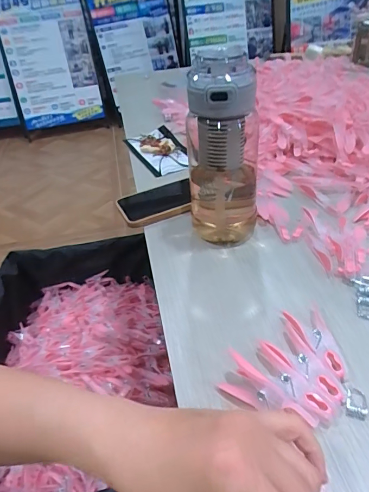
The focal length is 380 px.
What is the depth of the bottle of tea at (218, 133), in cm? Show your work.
Edge pixels: (223, 47), (221, 245)
Real size ≈ 23.0 cm
Size in the image = √((223 - 221)² + (245 - 47)²) = 198 px
Distance = focal length × real size / size in the image = 380 × 23.0 / 198 = 44.1 cm
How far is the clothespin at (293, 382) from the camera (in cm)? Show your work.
Edge pixels: (258, 346), (331, 420)
Real size ≈ 8.6 cm
Size in the image = √((331 - 258)² + (420 - 346)²) = 104 px
Distance = focal length × real size / size in the image = 380 × 8.6 / 104 = 31.4 cm
